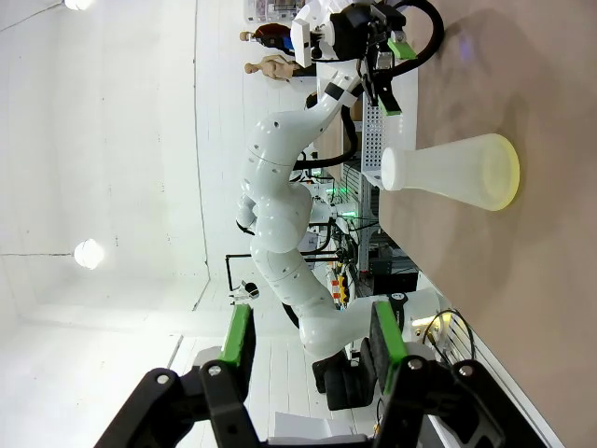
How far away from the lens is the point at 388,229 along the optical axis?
0.939 meters

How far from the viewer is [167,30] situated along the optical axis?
338.4 cm

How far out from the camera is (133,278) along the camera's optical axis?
422.5 centimetres

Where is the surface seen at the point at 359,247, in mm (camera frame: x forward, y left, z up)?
(1980, -342, -106)

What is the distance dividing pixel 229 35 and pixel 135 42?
1.182m

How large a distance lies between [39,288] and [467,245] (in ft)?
17.109

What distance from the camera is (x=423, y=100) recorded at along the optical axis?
0.637 metres

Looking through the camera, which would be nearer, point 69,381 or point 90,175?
point 69,381

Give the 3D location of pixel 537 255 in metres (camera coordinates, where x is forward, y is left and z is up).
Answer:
(0.333, -0.281, -0.030)

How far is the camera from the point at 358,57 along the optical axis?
45.1cm

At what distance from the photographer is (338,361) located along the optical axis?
2.692 meters

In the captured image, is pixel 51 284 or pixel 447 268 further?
pixel 51 284

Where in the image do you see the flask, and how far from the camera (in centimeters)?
(455, 171), 34.2 centimeters

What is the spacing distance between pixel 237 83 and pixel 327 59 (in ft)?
12.090

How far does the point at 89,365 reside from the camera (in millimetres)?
2679

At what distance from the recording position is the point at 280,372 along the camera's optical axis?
305.8 cm

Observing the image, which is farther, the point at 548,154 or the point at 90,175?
the point at 90,175

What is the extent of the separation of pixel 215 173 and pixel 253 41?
1.706 meters
